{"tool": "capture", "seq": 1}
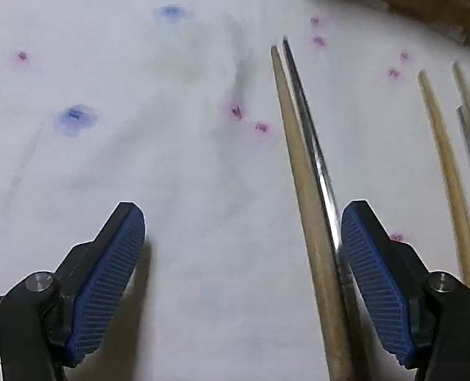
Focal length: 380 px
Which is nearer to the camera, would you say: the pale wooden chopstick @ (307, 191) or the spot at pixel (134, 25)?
The pale wooden chopstick @ (307, 191) is closest.
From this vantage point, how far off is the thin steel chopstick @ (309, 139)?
About 166mm.
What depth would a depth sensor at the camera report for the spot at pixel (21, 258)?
About 127mm from the camera.
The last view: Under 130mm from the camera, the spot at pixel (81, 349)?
Yes
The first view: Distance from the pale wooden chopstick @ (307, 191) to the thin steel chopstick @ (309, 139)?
Roughly 26mm in a straight line.
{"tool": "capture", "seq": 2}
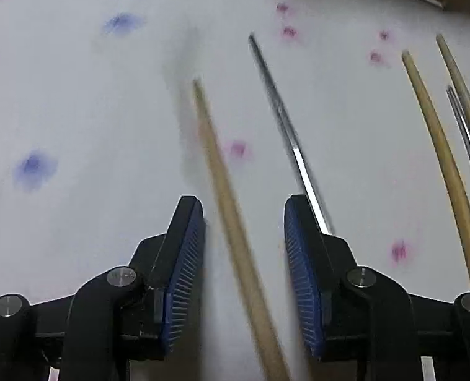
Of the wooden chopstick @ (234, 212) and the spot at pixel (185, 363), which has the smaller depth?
the spot at pixel (185, 363)
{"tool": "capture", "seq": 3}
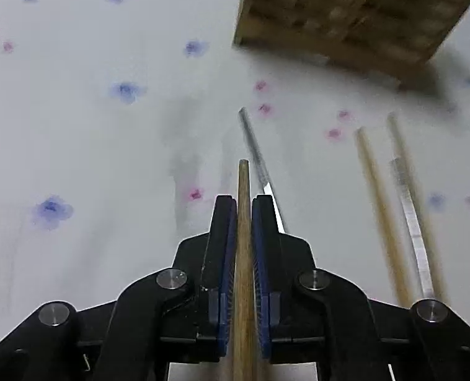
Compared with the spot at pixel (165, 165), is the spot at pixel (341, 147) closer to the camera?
No
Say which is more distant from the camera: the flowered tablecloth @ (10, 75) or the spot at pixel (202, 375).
The flowered tablecloth @ (10, 75).
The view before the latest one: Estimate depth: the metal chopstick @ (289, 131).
It's 155mm away.
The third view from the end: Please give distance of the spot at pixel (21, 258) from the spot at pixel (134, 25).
Around 131mm.
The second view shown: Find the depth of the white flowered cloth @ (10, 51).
Depth: 154mm.
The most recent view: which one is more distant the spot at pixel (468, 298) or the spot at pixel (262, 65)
The spot at pixel (262, 65) is further.
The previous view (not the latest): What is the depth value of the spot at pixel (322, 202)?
145mm, roughly.
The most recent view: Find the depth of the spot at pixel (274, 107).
Roughly 229mm from the viewpoint.
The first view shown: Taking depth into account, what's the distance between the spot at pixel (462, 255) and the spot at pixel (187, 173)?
About 125mm apart.
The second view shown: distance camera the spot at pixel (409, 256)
It's about 140mm away.
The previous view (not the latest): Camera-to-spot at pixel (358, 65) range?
About 172mm.
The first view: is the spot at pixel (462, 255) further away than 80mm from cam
Yes
